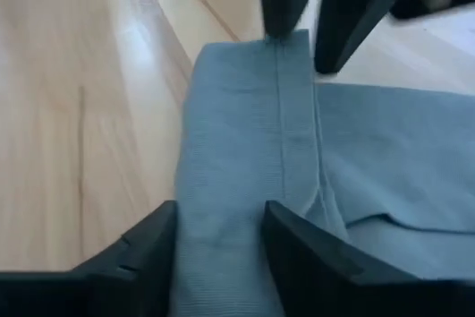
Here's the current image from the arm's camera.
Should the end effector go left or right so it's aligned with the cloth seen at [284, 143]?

right

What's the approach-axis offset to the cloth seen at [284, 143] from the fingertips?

2.5 cm

